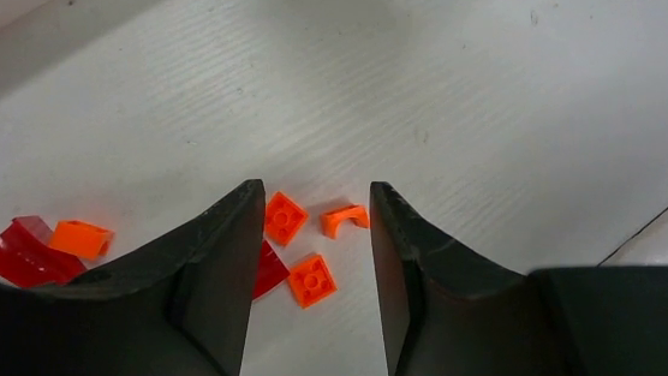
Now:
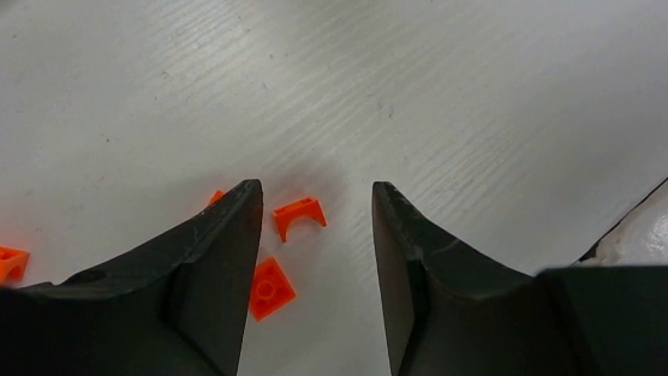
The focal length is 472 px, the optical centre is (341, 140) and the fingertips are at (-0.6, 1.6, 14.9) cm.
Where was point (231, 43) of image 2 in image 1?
[296, 70]
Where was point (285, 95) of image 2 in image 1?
[338, 116]
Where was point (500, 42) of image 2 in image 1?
[519, 87]
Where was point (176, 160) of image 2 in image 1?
[243, 163]
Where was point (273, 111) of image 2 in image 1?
[327, 128]
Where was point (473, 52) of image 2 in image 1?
[496, 93]
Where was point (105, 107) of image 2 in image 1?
[188, 114]
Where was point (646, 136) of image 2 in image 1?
[642, 176]
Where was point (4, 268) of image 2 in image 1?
[99, 242]
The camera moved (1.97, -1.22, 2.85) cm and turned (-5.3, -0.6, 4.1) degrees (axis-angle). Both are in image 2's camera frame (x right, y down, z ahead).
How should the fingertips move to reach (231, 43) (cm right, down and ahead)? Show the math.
Match in image 1: (296, 70)
Lens distortion: small
With the camera's turn undone = (296, 70) rotated by (5.3, 0.6, -4.1) degrees = (294, 28)
Shift in x = 294 − 231 = 63 px
Pixels from centre = 294 − 341 = -47 px
Depth = (focal length × move right − pixels from centre × move ahead) ÷ shift = (472 × 1.97 − (-47) × 2.85) ÷ 63 = (929.84 − (-133.95)) ÷ 63 = 1063.79 ÷ 63 = 16.9 cm
Right of the camera = (x − centre x) × depth ÷ focal length = (231 − 341) × 16.9 ÷ 472 = -3.9 cm
Down from the camera = (y − centre y) × depth ÷ focal length = (43 − 140) × 16.9 ÷ 472 = -3.5 cm
From the fingertips = (right, down, depth) − fingertips = (-3.9, -3.5, 16.9) − (-0.6, 1.6, 14.9) = (-3.3, -5.1, 2.0) cm
Between the fingers? no
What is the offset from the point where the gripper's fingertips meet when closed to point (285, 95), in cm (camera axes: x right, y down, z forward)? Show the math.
Match in image 1: (338, 116)
Lens distortion: small
With the camera's turn undone = (338, 116) rotated by (5.3, 0.6, -4.1) degrees = (340, 72)
Shift in x = 340 − 285 = 55 px
Pixels from centre = 340 − 341 = -1 px
Depth = (focal length × move right − pixels from centre × move ahead) ÷ shift = (472 × 1.97 − (-1) × 2.85) ÷ 55 = (929.84 − (-2.85)) ÷ 55 = 932.69 ÷ 55 = 17.0 cm
Right of the camera = (x − centre x) × depth ÷ focal length = (285 − 341) × 17.0 ÷ 472 = -2.0 cm
Down from the camera = (y − centre y) × depth ÷ focal length = (95 − 140) × 17.0 ÷ 472 = -1.6 cm
From the fingertips = (right, down, depth) − fingertips = (-2.0, -1.6, 17.0) − (-0.6, 1.6, 14.9) = (-1.4, -3.2, 2.1) cm
Between the fingers? no
